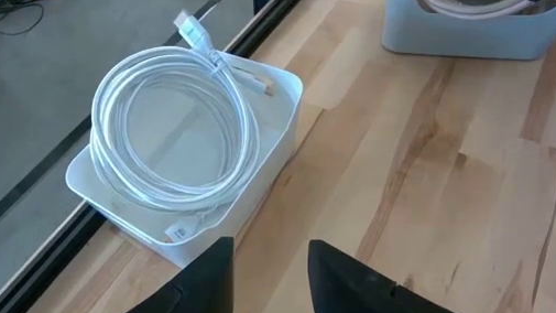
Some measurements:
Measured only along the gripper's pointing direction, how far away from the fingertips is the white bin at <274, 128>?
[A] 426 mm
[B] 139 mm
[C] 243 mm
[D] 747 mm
[C] 243 mm
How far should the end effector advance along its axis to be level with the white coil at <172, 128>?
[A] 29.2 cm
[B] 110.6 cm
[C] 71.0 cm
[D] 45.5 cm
[A] 29.2 cm
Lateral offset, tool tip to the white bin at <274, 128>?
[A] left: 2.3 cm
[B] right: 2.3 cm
[B] right: 2.3 cm
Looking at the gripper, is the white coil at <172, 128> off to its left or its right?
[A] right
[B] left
[B] left
